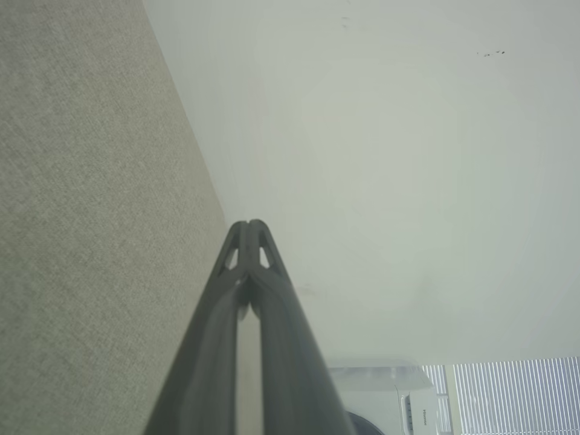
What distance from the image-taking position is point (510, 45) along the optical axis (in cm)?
55.2

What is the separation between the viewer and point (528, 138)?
2.208 feet

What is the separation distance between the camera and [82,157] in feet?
0.592

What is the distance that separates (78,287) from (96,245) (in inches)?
1.16

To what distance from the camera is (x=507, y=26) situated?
533 millimetres

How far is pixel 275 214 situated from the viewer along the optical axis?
2.530ft

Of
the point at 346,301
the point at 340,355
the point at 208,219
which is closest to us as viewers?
the point at 208,219

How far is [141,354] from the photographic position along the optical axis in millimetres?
218

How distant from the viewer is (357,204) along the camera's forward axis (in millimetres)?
762

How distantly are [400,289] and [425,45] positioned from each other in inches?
27.45

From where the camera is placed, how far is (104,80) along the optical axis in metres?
0.211

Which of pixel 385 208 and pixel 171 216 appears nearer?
pixel 171 216

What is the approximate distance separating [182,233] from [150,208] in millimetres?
62

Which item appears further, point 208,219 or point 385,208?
point 385,208

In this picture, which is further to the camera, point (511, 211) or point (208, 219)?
point (511, 211)

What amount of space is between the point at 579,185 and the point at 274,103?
772 mm

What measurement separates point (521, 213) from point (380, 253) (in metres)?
0.364

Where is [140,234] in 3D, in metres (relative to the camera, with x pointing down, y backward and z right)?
(0.013, -0.233, -0.123)

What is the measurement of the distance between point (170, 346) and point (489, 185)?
786mm

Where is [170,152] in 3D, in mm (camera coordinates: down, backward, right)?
(-71, -309, -130)

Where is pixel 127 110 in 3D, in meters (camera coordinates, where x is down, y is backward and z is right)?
(-0.092, -0.237, -0.139)

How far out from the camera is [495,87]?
23.63 inches

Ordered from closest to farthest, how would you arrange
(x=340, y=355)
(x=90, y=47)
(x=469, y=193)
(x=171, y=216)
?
(x=90, y=47), (x=171, y=216), (x=469, y=193), (x=340, y=355)
